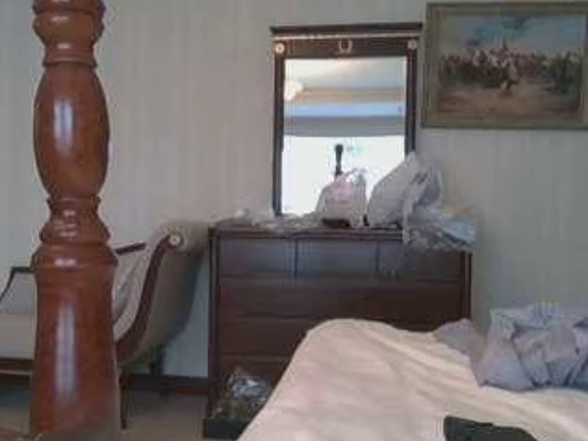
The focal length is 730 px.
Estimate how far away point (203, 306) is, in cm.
383.7
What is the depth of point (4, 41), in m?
3.999
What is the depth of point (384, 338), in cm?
162.0
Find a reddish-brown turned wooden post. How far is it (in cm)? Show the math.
Pixel: (71, 143)
Endpoints: (34, 142), (108, 141)
Size in the image = √((108 - 34)² + (142 - 141)²) = 74 px
Actual size ≈ 7.6 cm
Distance from the camera = focal length · actual size / size in the image = 730 · 7.6 / 74 = 75.0 cm
